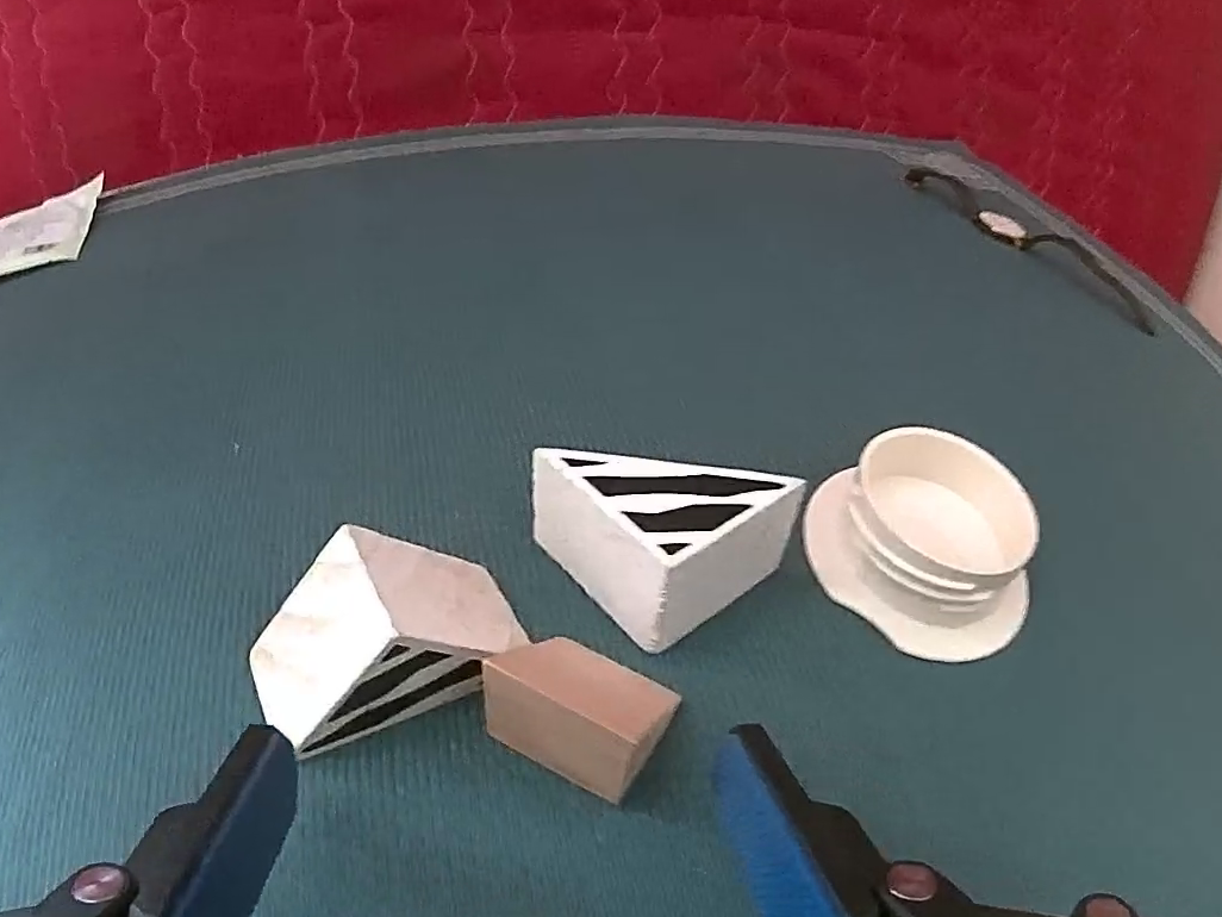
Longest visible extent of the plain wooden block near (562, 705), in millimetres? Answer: Around 33mm, longest side.
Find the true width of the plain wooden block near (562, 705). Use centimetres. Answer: The plain wooden block near (562, 705): about 2cm.
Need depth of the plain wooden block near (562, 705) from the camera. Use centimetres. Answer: It's 12cm away.
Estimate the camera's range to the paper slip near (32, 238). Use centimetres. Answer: 33cm or so.
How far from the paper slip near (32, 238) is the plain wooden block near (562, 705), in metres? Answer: About 0.40m, straight-line.
